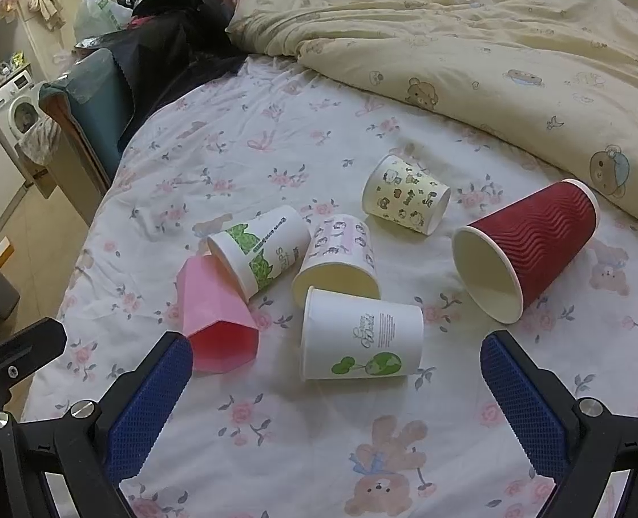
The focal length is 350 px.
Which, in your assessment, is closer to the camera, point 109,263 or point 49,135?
point 109,263

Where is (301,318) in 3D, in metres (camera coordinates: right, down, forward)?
(-0.016, 0.052, 0.307)

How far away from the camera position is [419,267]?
31.7 cm

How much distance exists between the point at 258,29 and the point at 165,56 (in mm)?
259

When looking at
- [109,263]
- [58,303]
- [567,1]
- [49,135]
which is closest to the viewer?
[109,263]

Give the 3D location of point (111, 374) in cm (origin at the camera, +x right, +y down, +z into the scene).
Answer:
(-20.7, 11.8, 29.3)

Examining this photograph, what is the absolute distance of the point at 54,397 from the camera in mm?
267

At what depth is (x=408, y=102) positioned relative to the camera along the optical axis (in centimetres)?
48.9

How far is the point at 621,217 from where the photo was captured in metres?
0.266

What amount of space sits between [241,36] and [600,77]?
0.913 meters

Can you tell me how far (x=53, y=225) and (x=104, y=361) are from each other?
169.9cm

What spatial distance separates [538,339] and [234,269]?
25.4 centimetres

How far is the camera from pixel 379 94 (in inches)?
20.97

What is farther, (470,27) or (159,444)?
(470,27)

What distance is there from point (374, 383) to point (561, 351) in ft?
0.500

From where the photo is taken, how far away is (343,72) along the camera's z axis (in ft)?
1.844

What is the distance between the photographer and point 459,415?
221 mm

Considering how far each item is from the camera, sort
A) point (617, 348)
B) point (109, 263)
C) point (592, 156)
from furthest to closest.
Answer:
1. point (109, 263)
2. point (592, 156)
3. point (617, 348)

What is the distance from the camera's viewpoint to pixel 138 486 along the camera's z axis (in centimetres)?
21.5

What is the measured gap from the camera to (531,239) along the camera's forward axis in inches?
8.61

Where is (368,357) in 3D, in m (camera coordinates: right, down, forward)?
(0.032, 0.065, 0.223)

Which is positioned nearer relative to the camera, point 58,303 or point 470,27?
point 470,27

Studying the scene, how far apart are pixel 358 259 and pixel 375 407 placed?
112mm
